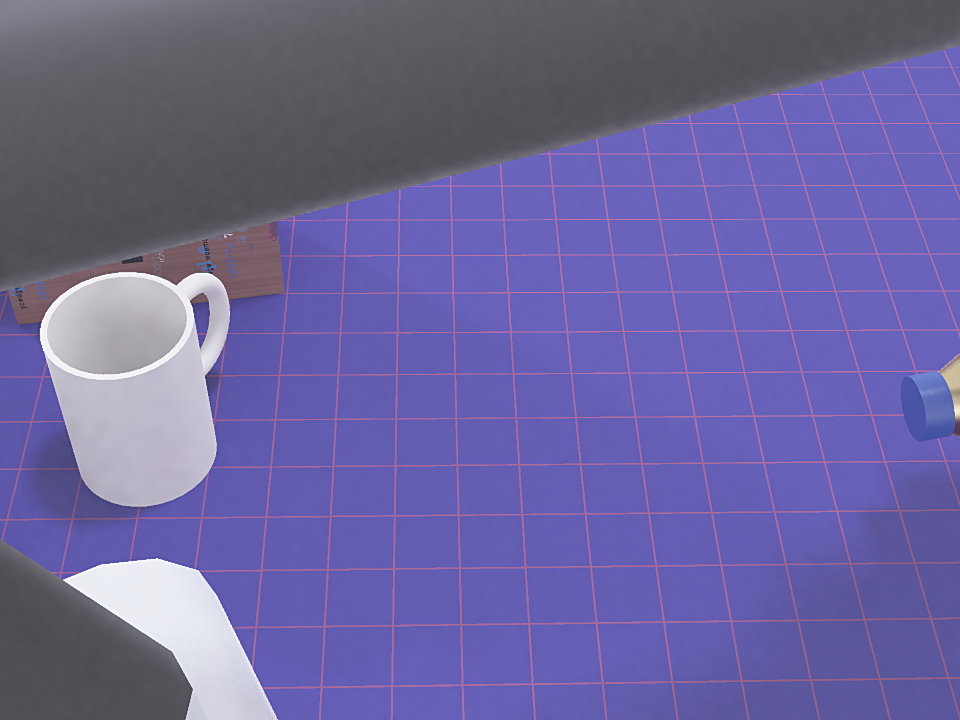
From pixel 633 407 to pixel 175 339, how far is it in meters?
0.237

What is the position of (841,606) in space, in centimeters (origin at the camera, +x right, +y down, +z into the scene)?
(16.8, 11.5, 65.1)

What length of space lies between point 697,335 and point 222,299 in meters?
0.259

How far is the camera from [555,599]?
0.650m

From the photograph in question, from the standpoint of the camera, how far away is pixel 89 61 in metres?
0.252

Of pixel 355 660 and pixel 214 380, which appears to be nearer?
pixel 355 660

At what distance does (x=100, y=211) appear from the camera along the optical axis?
264 mm

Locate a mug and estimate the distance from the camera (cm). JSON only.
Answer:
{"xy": [150, 407], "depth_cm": 63.3}

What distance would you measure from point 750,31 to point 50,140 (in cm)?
15.8

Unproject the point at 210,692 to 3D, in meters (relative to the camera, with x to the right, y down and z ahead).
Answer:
(-0.086, 0.106, 0.446)

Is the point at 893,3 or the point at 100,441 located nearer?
the point at 893,3

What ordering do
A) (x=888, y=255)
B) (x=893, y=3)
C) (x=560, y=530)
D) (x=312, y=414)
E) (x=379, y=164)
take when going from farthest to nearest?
(x=888, y=255), (x=312, y=414), (x=560, y=530), (x=893, y=3), (x=379, y=164)

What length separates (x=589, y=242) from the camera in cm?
81.9

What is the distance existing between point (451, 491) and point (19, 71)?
46.4 cm

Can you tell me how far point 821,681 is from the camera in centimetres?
62.3

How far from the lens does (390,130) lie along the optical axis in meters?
0.285

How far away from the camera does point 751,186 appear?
858 mm

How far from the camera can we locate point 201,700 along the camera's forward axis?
44.2cm
